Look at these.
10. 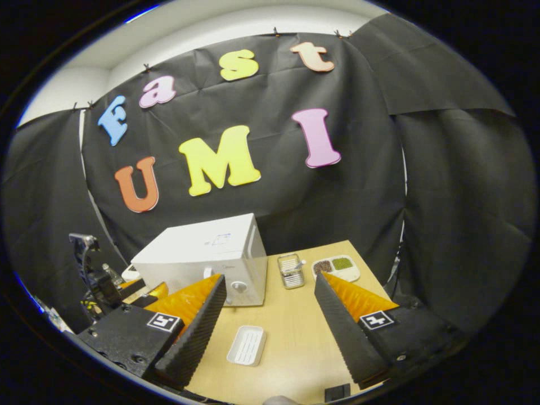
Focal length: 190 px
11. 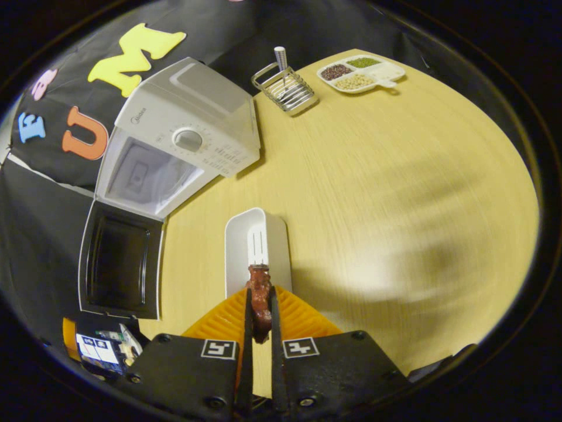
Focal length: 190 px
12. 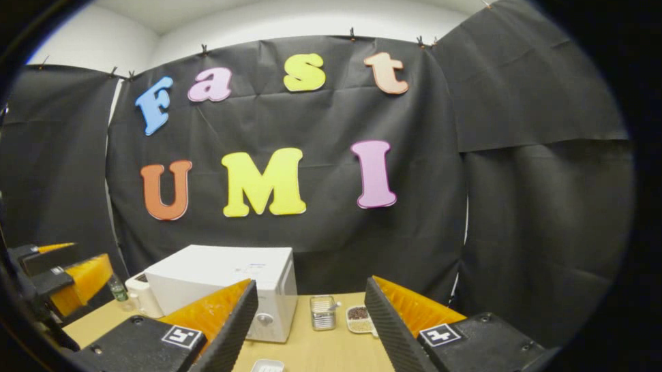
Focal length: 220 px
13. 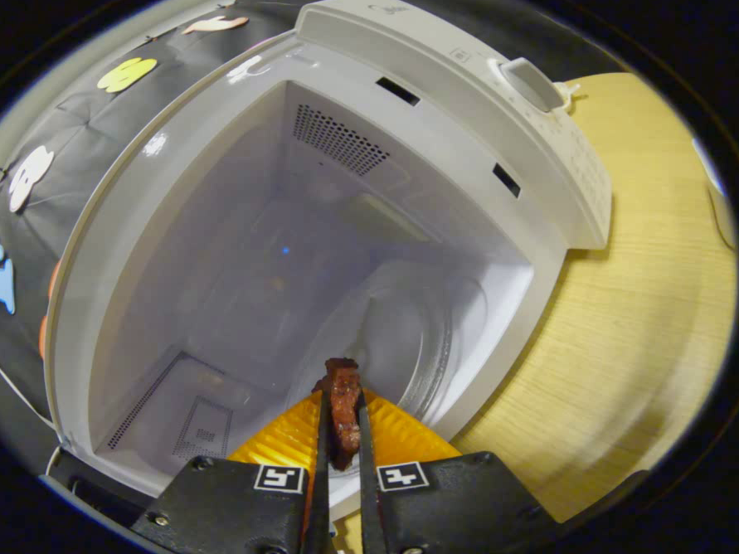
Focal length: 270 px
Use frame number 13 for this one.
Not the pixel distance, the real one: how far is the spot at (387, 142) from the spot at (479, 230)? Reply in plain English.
It's about 3.1in.
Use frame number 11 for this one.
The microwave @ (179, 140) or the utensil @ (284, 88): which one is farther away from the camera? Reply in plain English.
The utensil is the farther one.
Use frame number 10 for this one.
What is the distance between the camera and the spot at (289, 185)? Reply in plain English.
I'd estimate 31.7in.
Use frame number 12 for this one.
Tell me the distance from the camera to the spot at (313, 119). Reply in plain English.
I'd estimate 35.4in.
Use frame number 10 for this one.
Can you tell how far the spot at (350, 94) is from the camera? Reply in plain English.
Estimated at 26.0in.
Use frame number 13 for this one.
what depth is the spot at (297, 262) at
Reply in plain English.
Roughly 15.0in from the viewpoint.
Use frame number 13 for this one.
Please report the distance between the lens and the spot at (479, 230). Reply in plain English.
I'd estimate 5.8in.
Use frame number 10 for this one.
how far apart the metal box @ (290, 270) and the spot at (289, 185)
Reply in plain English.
Around 16.6in.
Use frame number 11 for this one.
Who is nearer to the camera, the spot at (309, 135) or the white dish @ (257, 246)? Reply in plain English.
Looks like the white dish @ (257, 246).
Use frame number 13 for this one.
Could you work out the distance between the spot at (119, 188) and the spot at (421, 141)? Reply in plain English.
I'd say 5.2in.
